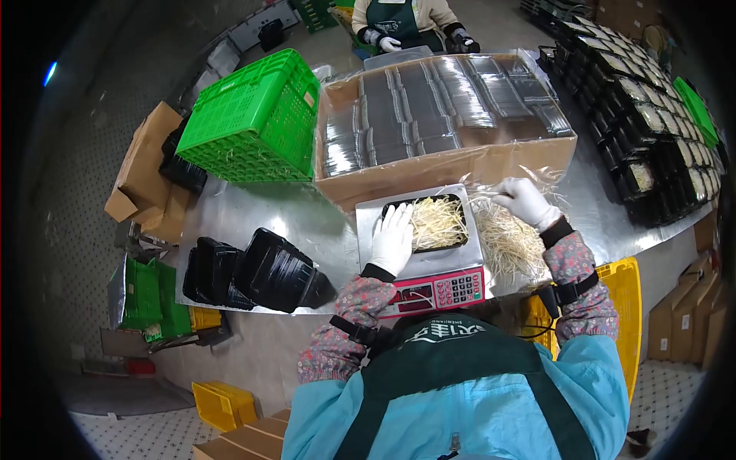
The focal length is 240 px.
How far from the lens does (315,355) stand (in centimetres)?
33.4

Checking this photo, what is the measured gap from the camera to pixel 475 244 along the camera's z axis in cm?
53.3

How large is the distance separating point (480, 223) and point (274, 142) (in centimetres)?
64.3

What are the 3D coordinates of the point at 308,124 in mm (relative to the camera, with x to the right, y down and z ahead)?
(-241, -359, 747)

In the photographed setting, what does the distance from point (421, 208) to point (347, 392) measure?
38.1cm

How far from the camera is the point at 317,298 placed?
0.69 meters

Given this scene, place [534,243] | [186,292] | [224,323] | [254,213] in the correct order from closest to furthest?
[534,243]
[186,292]
[254,213]
[224,323]

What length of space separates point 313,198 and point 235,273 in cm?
37.6

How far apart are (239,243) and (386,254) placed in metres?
0.68

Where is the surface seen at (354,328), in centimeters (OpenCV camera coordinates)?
(-4.0, 18.0, 39.2)

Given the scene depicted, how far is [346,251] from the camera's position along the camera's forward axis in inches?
28.35

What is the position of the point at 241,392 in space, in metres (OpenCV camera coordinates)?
(-1.117, 1.357, 1.344)

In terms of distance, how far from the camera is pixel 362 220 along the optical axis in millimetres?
605

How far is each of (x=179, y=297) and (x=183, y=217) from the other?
471 millimetres

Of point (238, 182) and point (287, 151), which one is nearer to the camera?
point (287, 151)

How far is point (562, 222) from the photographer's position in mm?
317

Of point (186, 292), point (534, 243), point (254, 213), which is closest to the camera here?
point (534, 243)

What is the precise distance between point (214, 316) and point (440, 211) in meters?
1.83

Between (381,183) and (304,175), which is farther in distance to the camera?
(304,175)

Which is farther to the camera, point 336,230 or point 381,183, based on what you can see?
point 336,230

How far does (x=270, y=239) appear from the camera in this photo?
612 millimetres

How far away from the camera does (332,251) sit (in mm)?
735

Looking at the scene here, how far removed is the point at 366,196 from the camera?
674 mm
